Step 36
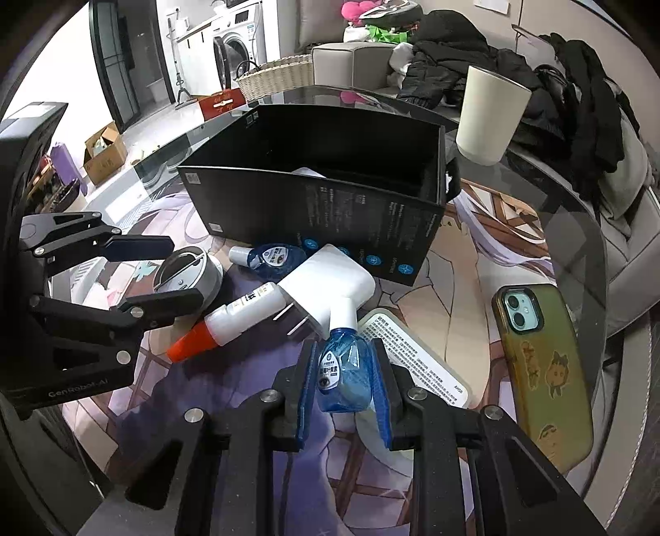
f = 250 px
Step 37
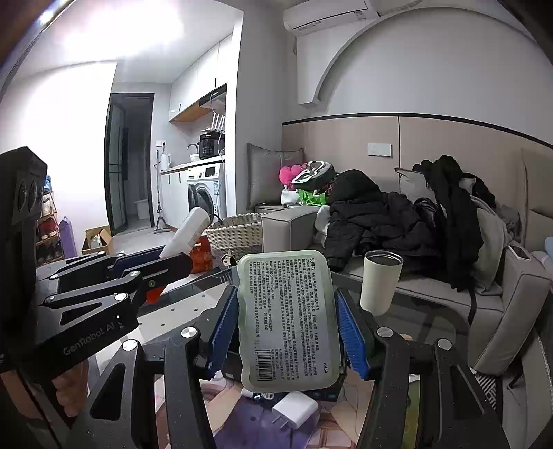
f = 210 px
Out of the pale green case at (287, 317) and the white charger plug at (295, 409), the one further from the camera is the white charger plug.
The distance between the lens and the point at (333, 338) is ten centimetres.
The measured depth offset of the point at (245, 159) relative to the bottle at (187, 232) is one hundred thirty-seven centimetres.
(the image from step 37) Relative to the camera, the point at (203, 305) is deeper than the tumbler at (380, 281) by eight centimetres.
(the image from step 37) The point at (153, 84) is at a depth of two hundred seven centimetres.
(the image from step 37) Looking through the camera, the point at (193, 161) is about one hundred ninety-two centimetres away.
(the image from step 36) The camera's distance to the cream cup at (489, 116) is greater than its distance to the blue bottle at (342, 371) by eleven centimetres.
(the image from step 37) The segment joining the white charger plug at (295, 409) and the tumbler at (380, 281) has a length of twenty-nine centimetres.
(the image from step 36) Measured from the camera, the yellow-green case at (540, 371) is thirteen centimetres away.
